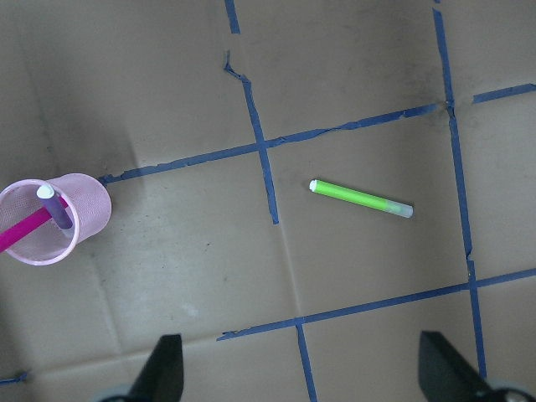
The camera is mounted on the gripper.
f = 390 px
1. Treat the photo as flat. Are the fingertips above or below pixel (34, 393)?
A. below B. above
B.
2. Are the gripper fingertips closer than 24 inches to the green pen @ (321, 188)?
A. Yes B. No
A.
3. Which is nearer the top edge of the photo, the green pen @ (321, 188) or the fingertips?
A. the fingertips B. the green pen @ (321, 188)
B.
